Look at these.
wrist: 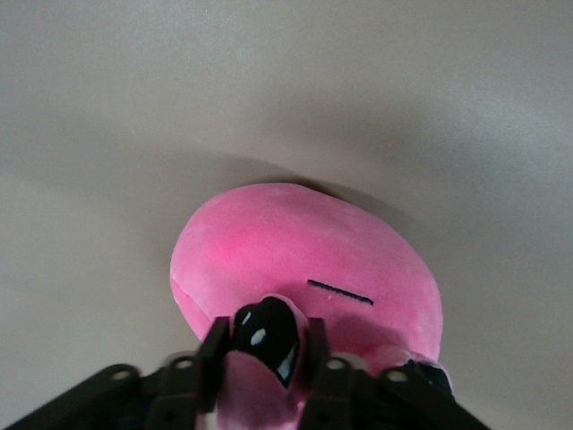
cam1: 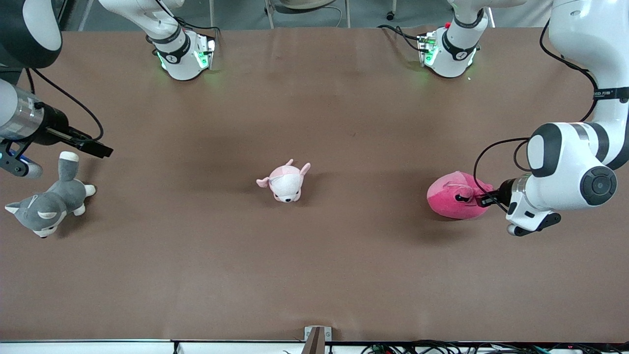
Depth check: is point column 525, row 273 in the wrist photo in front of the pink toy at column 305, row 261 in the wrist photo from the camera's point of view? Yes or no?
no
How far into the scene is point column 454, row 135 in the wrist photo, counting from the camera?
approx. 26.3 cm
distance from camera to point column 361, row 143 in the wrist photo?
approx. 26.7 cm
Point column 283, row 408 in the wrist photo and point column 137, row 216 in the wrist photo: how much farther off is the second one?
approx. 17.5 cm
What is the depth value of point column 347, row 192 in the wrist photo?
approx. 28.3 cm
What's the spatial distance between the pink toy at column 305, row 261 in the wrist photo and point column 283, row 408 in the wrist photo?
approx. 7.2 cm
